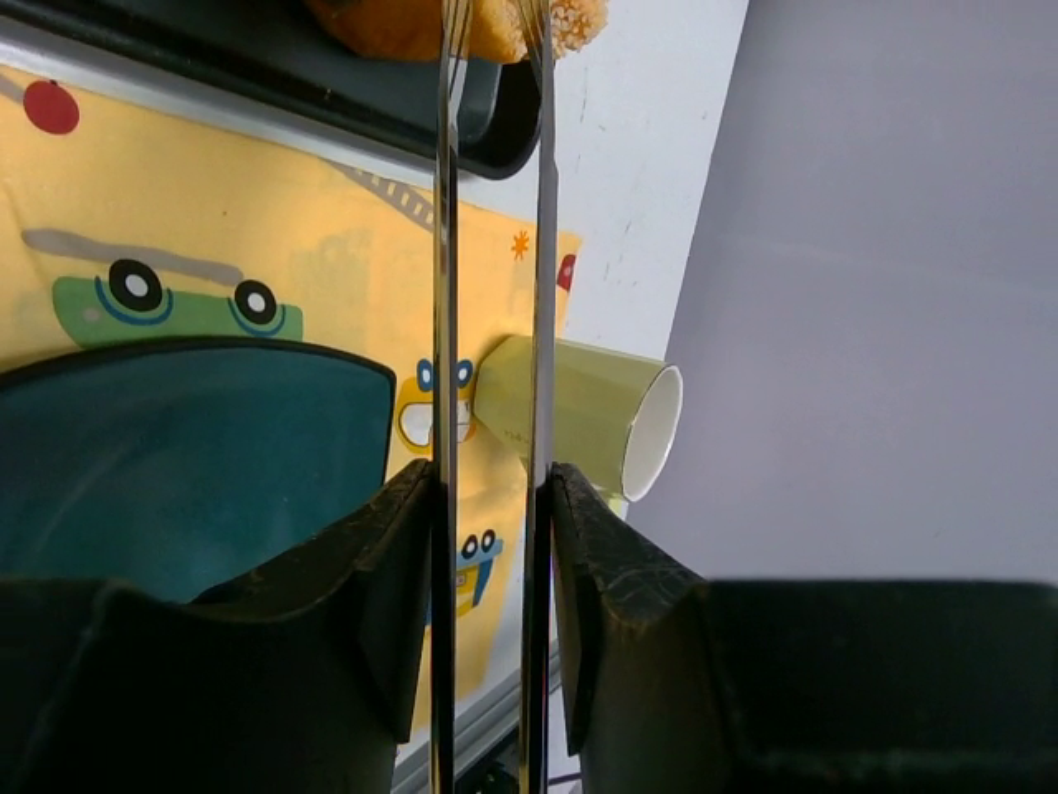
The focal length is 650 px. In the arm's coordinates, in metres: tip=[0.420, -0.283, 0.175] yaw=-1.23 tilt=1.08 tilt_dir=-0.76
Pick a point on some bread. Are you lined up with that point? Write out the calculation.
Bread: at (376, 28)
Spot straight below the gripper: (157, 360)
Gap right in the picture ≈ 0.104 m
Gap up in the picture ≈ 0.099 m
Picture right, in the arm's axes = (cos(yaw), sin(yaw)) = (cos(-1.23), sin(-1.23)) = (0.334, -0.942)
Picture up, in the arm's axes = (-sin(yaw), cos(yaw)) = (0.942, 0.334)
Move = gap right × picture right + gap up × picture up = 0.104 × (0.334, -0.942) + 0.099 × (0.942, 0.334) = (0.128, -0.065) m
Target = tip + move = (0.420, -0.283) + (0.128, -0.065) = (0.548, -0.348) m
Length of the move = √(0.128² + (-0.065)²) = 0.144 m
Lined up (within 0.02 m)? 0.144 ≥ 0.02, so no
